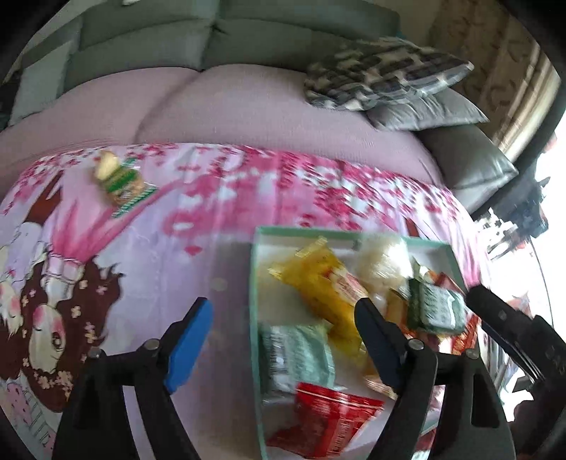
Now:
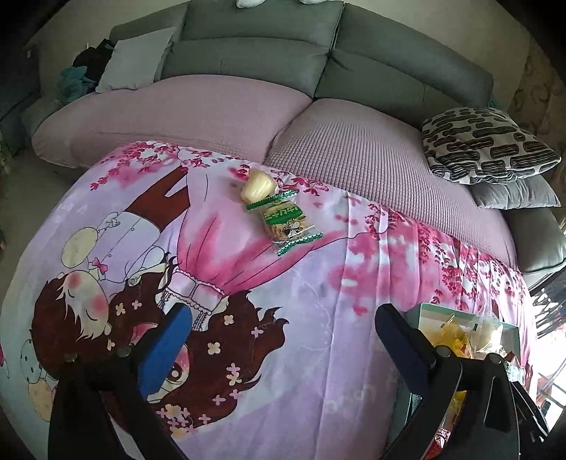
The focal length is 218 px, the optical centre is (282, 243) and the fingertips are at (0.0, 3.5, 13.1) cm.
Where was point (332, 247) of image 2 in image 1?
[168, 196]
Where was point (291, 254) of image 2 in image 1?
[129, 214]
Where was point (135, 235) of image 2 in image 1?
[28, 238]
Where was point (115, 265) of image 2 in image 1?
[19, 267]
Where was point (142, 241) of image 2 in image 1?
[32, 241]
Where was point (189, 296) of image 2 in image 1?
[60, 273]
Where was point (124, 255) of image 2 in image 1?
[23, 257]
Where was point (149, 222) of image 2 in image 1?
[36, 224]
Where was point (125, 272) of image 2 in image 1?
[25, 270]
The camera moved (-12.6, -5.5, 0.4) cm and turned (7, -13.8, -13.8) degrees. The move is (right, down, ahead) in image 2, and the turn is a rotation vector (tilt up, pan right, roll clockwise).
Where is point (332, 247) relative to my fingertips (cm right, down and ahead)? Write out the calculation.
Match in image 1: (168, 196)
Lens distortion: too large to triangulate
Estimated depth ≈ 26.1 cm
Right of the camera ≈ 6.2 cm
Down from the camera ≈ 0.4 cm
From the fingertips = (right, down, depth) − fingertips = (6.2, 0.4, 26.1) − (0.0, 3.5, 13.1) = (6.2, -3.1, 13.0) cm
Between the fingers? no
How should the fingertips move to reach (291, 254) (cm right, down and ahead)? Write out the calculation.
Match in image 1: (129, 214)
Lens distortion: too large to triangulate
Estimated depth ≈ 24.7 cm
Right of the camera = (x − centre x) × depth ÷ focal length = (291 − 282) × 24.7 ÷ 218 = 1.0 cm
Down from the camera = (y − centre y) × depth ÷ focal length = (254 − 243) × 24.7 ÷ 218 = 1.2 cm
From the fingertips = (right, down, depth) − fingertips = (1.0, 1.2, 24.7) − (0.0, 3.5, 13.1) = (1.0, -2.3, 11.6) cm
Between the fingers? no
